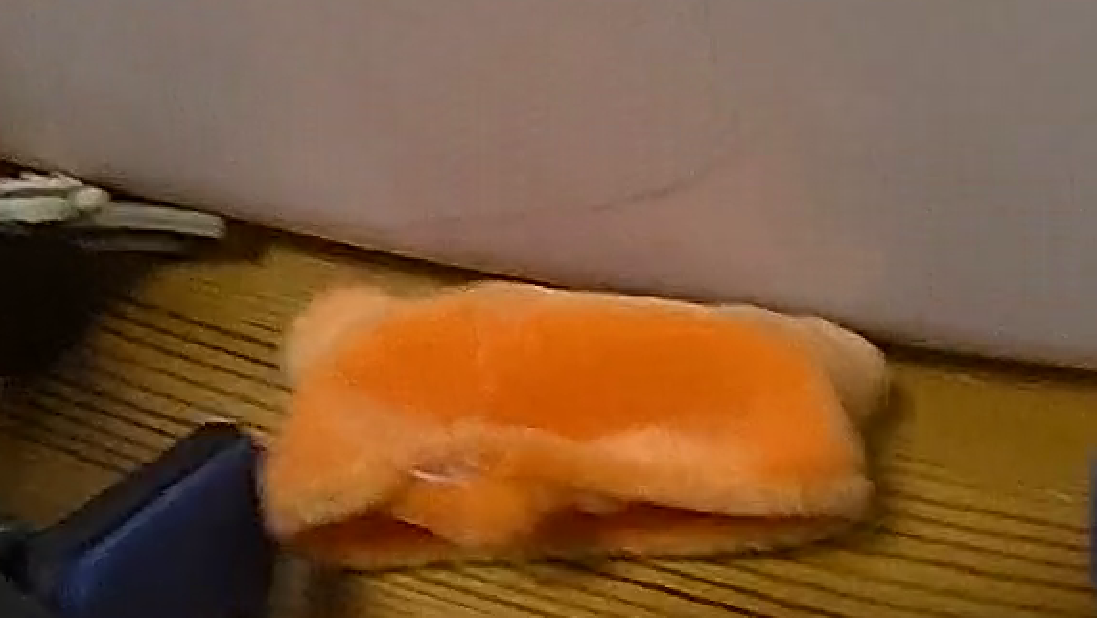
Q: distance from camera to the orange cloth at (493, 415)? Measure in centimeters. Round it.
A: 14 centimeters
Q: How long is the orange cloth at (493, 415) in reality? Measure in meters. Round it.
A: 0.06 meters
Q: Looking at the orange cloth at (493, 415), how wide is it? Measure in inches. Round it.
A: 1 inch
